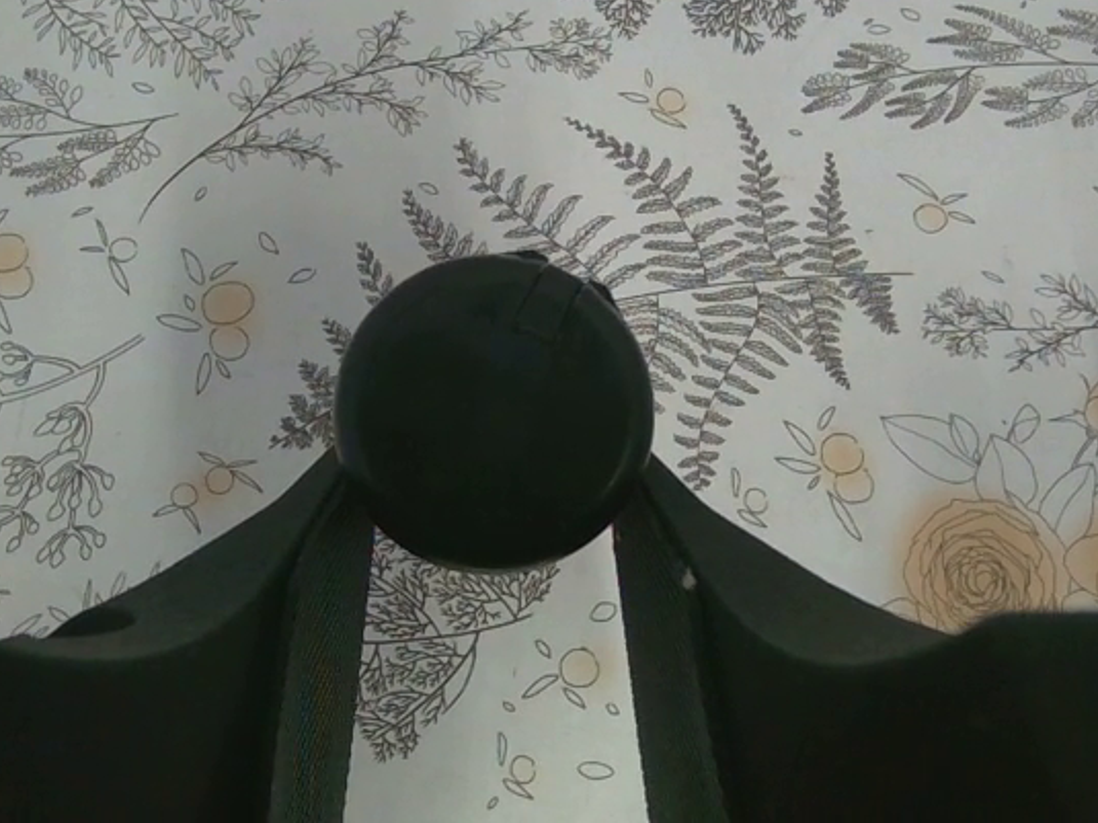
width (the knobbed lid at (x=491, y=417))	39mm
